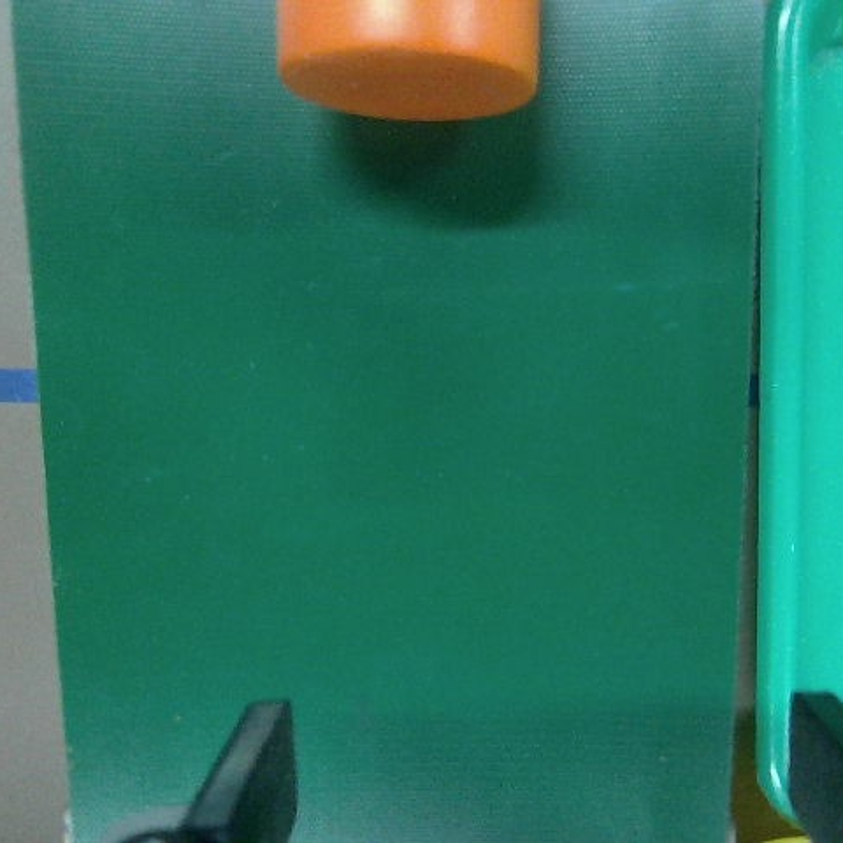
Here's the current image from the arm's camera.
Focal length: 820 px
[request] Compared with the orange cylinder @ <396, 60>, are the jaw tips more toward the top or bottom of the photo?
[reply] Bottom.
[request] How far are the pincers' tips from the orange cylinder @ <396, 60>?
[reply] 121 millimetres.
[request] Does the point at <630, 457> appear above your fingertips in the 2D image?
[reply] Yes.
